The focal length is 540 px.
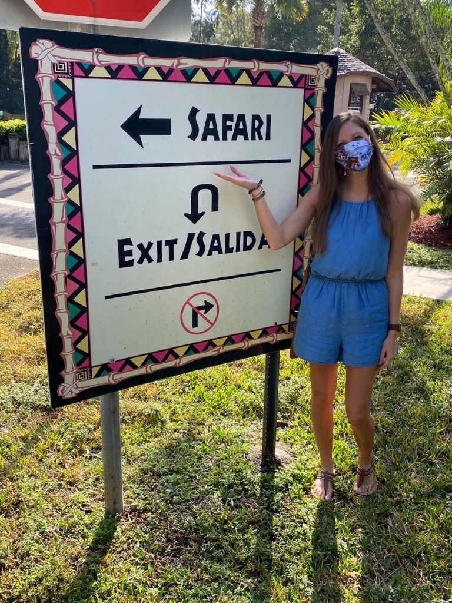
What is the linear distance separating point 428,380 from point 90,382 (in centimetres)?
265

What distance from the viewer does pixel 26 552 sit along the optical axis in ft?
7.97

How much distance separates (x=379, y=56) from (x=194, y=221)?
33.0m

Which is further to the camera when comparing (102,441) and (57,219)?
(102,441)

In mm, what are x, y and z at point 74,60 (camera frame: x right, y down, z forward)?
(-511, -813, 1828)

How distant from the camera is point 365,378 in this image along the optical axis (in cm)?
259

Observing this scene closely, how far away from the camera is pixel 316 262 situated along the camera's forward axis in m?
2.57

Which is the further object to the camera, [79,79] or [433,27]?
[433,27]

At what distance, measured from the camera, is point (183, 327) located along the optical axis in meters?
2.44

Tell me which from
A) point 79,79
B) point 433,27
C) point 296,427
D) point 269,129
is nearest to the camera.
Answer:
point 79,79

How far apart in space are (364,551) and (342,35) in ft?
126

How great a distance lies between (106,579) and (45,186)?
1.64 meters

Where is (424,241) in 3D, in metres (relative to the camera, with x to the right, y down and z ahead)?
(3.02, -0.92, 8.26)

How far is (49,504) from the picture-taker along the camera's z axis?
271 centimetres

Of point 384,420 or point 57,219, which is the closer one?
point 57,219

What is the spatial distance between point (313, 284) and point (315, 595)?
1.35 metres

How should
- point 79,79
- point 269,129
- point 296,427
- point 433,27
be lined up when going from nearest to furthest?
point 79,79
point 269,129
point 296,427
point 433,27

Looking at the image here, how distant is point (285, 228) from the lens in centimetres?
256

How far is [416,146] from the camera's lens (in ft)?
26.9

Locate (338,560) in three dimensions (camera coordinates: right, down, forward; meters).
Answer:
(0.50, 1.16, 2.43)

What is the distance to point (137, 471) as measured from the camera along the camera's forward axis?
2.98 metres

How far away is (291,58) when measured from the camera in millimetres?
2420

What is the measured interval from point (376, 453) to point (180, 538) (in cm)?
127
